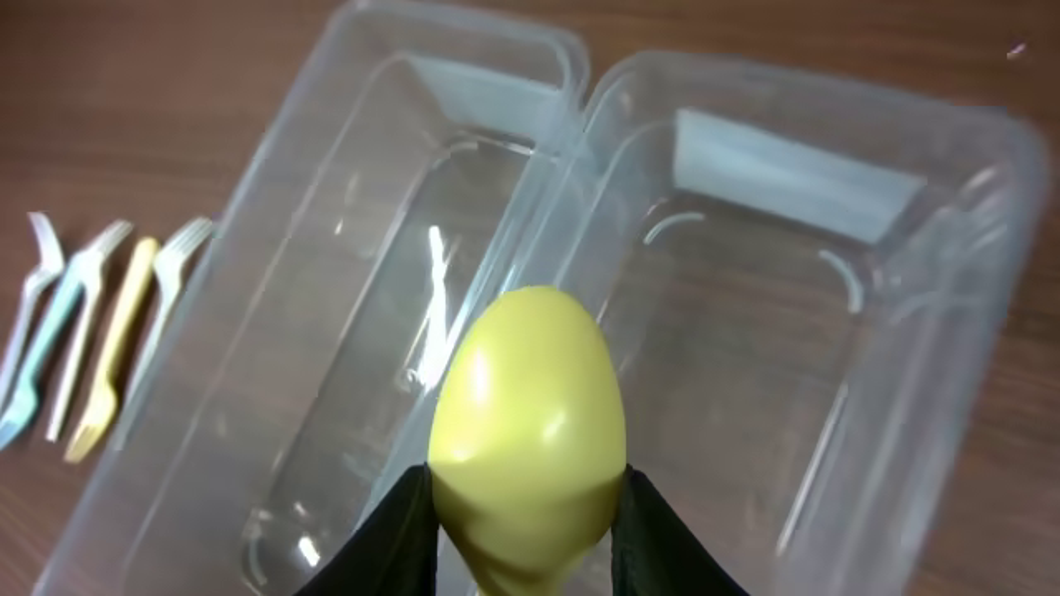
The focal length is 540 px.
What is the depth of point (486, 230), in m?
0.306
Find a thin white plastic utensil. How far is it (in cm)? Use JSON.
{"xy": [45, 272], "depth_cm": 42.3}
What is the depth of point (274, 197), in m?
0.252
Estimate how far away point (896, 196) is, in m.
0.197
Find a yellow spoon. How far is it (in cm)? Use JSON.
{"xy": [527, 432], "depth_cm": 8.5}
